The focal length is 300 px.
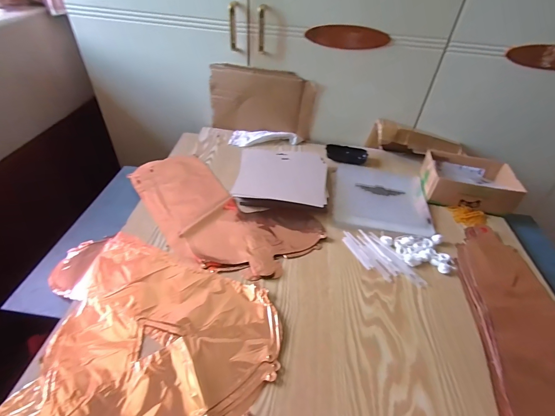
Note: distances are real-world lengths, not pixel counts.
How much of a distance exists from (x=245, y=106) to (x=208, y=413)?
2.303 ft

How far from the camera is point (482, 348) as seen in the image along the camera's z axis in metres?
0.465

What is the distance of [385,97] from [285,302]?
23.18 inches

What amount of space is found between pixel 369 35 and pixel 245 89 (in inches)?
12.70

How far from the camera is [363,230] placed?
62.5 centimetres

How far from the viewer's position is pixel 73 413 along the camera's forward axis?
360 mm

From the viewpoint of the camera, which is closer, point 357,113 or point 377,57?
point 377,57

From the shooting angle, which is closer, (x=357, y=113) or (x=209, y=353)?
(x=209, y=353)

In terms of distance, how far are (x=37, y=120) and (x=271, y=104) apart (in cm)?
74.7

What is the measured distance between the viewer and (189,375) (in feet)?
1.307

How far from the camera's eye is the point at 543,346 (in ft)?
1.537

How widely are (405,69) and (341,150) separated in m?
0.243

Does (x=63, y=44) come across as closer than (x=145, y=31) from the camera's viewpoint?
No

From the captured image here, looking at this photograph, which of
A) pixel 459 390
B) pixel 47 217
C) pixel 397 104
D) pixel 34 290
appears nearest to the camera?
pixel 459 390

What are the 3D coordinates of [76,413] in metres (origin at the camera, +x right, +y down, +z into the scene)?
(-0.238, 0.244, 0.361)

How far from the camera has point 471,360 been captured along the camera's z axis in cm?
45.1

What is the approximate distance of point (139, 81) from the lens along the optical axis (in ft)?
2.922

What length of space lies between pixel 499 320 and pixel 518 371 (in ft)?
0.254

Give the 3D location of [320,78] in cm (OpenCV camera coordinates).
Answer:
(11.2, -33.1, 77.8)

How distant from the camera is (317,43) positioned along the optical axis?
2.384 ft

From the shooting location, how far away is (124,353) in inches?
16.47

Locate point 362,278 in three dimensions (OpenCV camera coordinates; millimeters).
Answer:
(152, 126, 546)

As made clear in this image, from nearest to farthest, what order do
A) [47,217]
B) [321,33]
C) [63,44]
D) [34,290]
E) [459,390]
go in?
[459,390] → [34,290] → [321,33] → [63,44] → [47,217]
